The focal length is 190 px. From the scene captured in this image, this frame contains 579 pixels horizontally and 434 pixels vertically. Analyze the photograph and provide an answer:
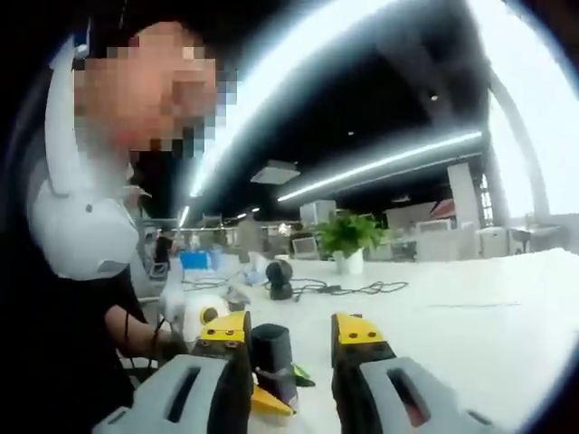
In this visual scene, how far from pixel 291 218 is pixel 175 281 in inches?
192.16

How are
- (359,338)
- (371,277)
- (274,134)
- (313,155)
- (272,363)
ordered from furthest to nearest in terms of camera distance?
(313,155) > (274,134) > (371,277) > (272,363) > (359,338)

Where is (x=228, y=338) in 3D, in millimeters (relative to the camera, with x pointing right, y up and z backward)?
(-33, -55, -74)

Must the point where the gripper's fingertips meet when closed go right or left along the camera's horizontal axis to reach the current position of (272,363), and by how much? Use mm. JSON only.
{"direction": "left", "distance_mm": 31}

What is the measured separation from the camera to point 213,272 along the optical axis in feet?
3.854

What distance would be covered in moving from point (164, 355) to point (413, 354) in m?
0.426

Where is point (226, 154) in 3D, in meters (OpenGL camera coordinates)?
(-1.384, 1.325, -3.361)

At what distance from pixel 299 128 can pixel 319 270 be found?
2473 mm

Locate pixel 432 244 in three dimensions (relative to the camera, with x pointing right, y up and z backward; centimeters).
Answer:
(96.4, -15.8, -112.3)

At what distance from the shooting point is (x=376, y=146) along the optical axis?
3266 millimetres

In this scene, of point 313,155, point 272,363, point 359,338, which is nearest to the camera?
point 359,338

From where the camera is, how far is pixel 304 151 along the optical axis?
350.2 cm

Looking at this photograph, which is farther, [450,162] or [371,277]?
[450,162]

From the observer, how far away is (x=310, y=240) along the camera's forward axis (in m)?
3.761

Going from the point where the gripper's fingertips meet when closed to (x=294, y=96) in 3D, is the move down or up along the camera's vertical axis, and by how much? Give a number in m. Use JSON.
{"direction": "up", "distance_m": 1.692}

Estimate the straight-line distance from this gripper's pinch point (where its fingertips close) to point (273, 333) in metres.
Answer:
0.042

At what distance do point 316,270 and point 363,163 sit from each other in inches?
136.00

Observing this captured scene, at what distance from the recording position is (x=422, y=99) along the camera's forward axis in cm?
187.8

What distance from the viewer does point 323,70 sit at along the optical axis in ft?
5.454

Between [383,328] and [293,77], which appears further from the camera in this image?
[293,77]

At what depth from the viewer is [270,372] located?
117mm

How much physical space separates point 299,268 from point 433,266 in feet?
2.641

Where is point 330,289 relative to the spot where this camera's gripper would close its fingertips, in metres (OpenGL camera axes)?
(0.107, -0.190, -0.535)

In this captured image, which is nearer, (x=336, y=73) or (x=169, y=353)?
(x=169, y=353)

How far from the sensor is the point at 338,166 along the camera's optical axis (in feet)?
13.462

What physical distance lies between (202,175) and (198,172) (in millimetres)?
176

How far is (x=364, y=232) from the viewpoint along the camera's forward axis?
855 mm
